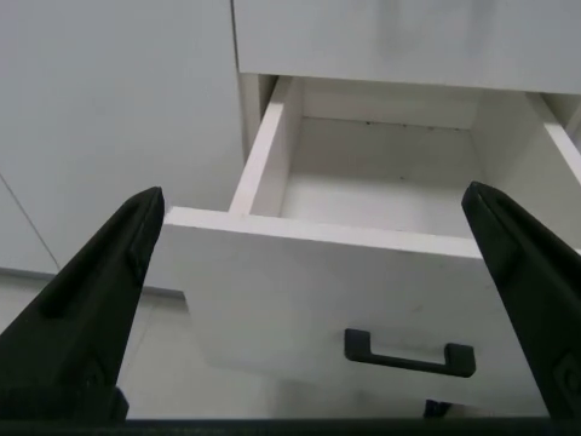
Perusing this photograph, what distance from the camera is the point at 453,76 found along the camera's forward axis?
39.3cm

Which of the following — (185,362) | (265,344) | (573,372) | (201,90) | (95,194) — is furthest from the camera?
(185,362)

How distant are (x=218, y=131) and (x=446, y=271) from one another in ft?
1.032

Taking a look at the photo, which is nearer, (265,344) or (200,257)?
(200,257)

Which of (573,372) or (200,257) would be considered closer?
(573,372)

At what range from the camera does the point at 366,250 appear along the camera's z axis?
0.250 m

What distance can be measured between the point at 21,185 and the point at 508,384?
652 millimetres

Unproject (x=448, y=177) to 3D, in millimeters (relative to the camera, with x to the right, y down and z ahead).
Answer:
(221, -57, 555)

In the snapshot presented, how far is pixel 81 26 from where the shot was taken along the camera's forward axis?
40.5 cm

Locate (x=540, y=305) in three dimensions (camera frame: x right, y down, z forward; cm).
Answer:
(6.0, 2.1, 9.4)

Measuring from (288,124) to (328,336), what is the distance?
0.272 m

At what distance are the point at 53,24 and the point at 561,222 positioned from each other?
1.785 ft

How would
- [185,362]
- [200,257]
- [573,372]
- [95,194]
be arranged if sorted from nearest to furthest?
[573,372] → [200,257] → [95,194] → [185,362]

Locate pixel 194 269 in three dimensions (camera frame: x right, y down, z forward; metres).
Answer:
(-0.070, 0.038, 0.287)

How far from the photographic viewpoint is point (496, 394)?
0.349m

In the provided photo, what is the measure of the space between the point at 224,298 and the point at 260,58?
24.6 centimetres

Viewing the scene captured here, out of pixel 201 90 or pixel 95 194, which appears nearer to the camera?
pixel 201 90

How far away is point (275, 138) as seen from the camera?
1.359ft

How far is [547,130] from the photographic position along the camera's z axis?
41.5 cm

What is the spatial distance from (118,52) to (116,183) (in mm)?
186

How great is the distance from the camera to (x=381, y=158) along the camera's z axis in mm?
583

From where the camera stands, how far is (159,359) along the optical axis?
27.82 inches

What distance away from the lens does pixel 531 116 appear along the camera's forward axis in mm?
447
